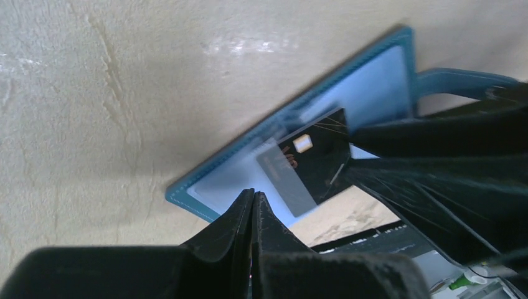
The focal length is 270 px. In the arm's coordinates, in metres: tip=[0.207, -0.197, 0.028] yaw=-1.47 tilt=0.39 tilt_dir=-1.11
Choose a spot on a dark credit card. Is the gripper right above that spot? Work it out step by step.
Dark credit card: pixel (314, 147)
Where the gripper would land: (245, 177)
Gap right in the image ≈ 0.040 m
Gap up in the image ≈ 0.016 m
Image right, in the arm's axes = (cos(yaw), sin(yaw)) = (cos(-1.47), sin(-1.47)) = (0.101, -0.995)
Image up, in the arm's axes = (-sin(yaw), cos(yaw)) = (0.995, 0.101)
Move = gap right × image right + gap up × image up = 0.040 × (0.101, -0.995) + 0.016 × (0.995, 0.101) = (0.020, -0.038) m
New position = tip + move = (0.207, -0.197) + (0.020, -0.038) = (0.227, -0.235) m
Distance to move = √(0.020² + (-0.038)²) = 0.043 m
Lined up (within 0.02 m)? 0.043 ≥ 0.02, so no
